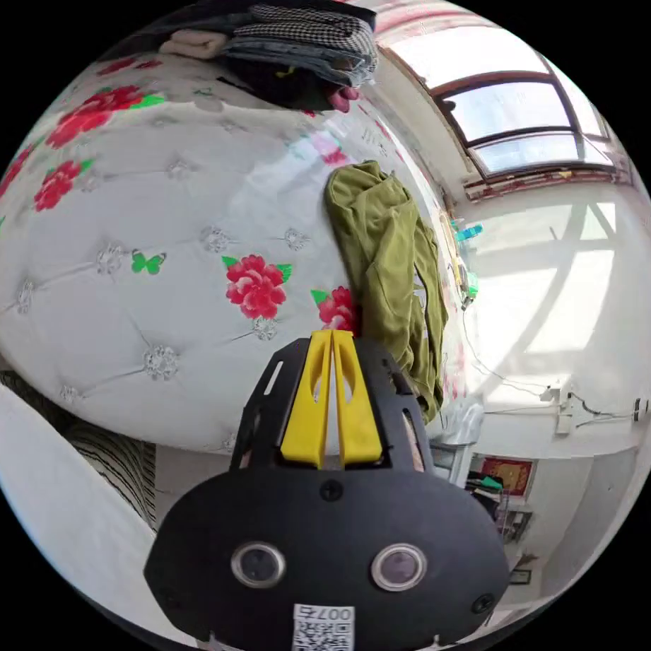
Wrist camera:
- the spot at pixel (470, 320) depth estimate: 98.6 centimetres
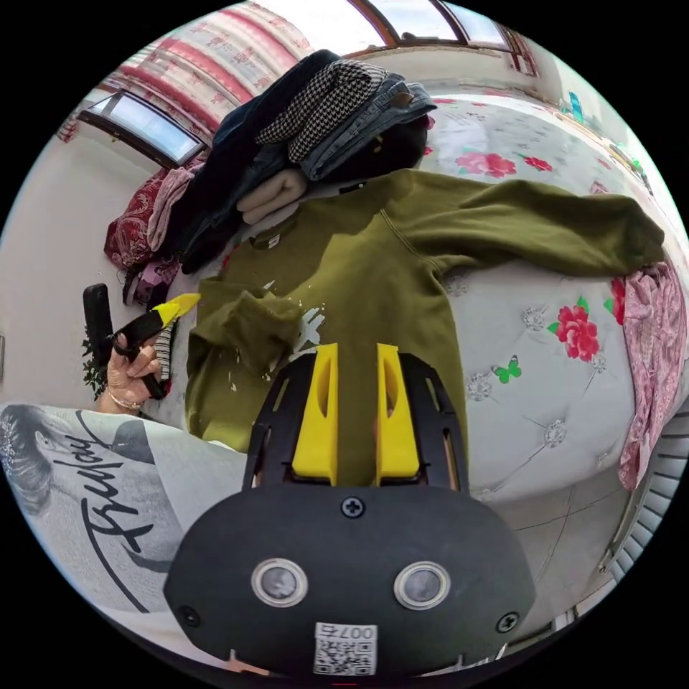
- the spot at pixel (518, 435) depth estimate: 15.0 centimetres
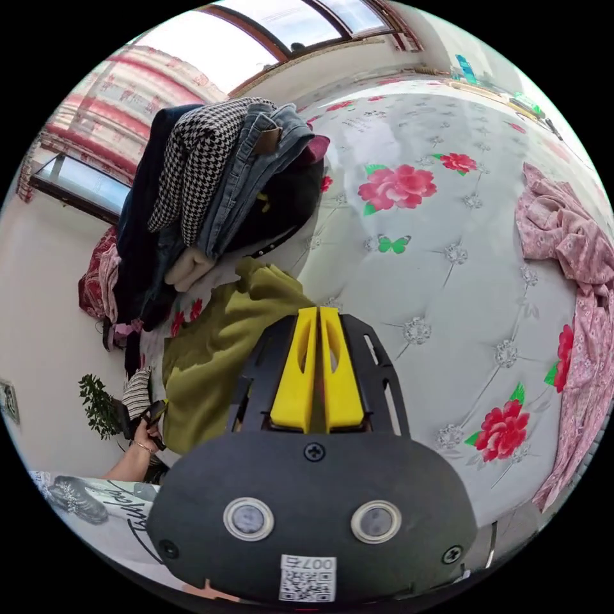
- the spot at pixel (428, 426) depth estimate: 13.7 centimetres
